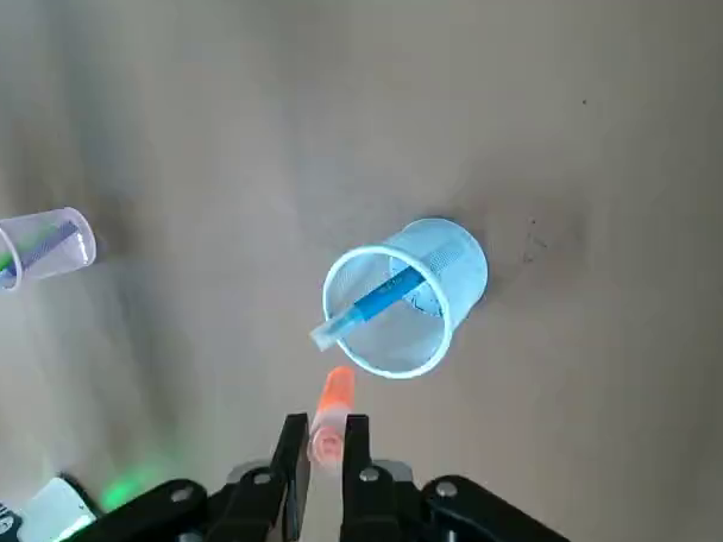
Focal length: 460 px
### Tell me which of the point at 546,377 and the point at 651,276 sits nearer to the lens. Tell me briefly.
Looks like the point at 651,276.

### Which is closest to the camera between the point at 620,134 and the point at 398,55? Answer in a sentence.
It looks like the point at 620,134 is nearer.

### Identify whichever of the blue pen located at 371,302 and the point at 188,423 lies farther from the camera. Tell me briefly.
The point at 188,423, I'd say.

### The point at 701,38 and the blue pen located at 371,302: distance in inches? Tell me briefly.
Looks like 9.4 inches.

### Depth to the point at 245,158, please. (in inches) Tell me briefly.
17.0 inches or so.

### Could you estimate how far the point at 701,38 is from the camera in inches? Tell me briefly.
Roughly 10.1 inches from the viewpoint.

